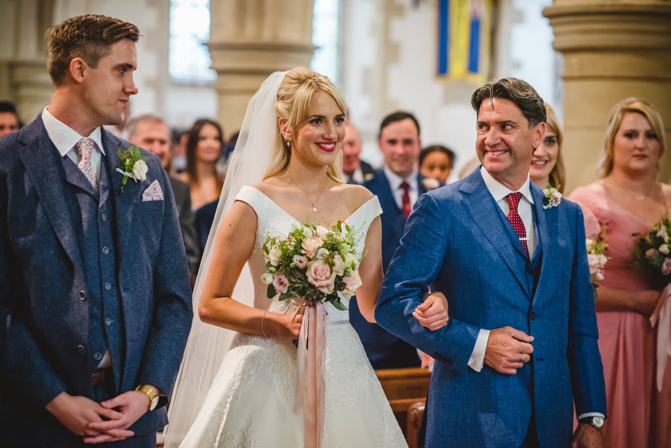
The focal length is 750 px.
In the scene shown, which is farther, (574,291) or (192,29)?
(192,29)

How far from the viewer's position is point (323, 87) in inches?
119

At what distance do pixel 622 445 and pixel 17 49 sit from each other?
10942 millimetres

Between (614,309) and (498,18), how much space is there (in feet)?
41.6

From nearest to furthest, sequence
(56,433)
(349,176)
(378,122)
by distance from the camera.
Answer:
(56,433)
(349,176)
(378,122)

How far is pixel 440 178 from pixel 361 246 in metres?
4.15

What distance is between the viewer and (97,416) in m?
2.34

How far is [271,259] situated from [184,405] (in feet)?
3.36

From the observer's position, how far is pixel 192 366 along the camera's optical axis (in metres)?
3.34

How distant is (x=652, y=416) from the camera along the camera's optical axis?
417 cm

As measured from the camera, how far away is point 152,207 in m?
2.58

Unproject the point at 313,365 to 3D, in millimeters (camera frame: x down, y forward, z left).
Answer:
(521, 2775, 82)

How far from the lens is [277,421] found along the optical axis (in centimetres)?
280

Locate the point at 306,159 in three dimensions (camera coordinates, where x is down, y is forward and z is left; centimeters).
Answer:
(-26, 307, 12)

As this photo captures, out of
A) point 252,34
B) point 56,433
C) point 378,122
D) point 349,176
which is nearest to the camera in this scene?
point 56,433

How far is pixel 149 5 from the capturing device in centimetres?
1528

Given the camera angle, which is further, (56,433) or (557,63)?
(557,63)

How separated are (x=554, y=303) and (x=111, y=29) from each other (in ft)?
6.00

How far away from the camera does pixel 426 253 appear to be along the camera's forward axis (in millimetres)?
2727

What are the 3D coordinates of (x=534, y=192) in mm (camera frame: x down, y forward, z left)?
(-121, 2938, -774)

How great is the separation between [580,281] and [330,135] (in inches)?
44.3

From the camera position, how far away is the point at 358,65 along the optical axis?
15.7 metres

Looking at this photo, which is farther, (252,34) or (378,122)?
(378,122)
